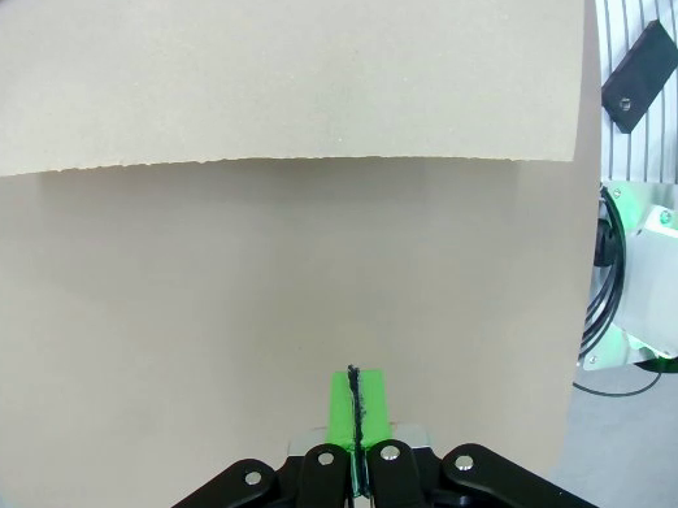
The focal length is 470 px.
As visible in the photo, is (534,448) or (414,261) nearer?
(414,261)

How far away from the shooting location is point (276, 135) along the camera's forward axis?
198 millimetres

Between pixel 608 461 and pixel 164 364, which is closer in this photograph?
pixel 164 364

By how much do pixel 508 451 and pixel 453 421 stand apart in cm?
7.6

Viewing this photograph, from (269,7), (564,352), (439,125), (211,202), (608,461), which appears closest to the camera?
(269,7)

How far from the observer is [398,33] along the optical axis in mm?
186

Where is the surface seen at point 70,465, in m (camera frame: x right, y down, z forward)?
(-0.254, 0.202, 0.365)

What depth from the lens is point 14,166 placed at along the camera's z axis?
19.5cm

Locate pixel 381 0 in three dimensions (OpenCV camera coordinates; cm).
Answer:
(1.9, -10.8, 18.0)

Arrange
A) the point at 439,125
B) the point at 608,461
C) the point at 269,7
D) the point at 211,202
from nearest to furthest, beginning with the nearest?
1. the point at 269,7
2. the point at 439,125
3. the point at 211,202
4. the point at 608,461

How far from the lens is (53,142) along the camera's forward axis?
0.19 m

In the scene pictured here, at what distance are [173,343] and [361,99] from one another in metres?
0.24

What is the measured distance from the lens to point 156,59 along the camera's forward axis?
0.18 meters

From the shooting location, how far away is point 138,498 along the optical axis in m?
0.38

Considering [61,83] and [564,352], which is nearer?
[61,83]

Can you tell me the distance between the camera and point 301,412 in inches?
14.39

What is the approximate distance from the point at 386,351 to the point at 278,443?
0.12m

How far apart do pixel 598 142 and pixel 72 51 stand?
36.1 cm

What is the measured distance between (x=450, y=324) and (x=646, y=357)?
359 millimetres

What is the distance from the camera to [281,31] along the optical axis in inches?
7.17

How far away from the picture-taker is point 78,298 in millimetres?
325

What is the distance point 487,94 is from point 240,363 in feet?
0.85

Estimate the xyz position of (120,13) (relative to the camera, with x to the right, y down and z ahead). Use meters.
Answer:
(-0.094, -0.106, 0.172)
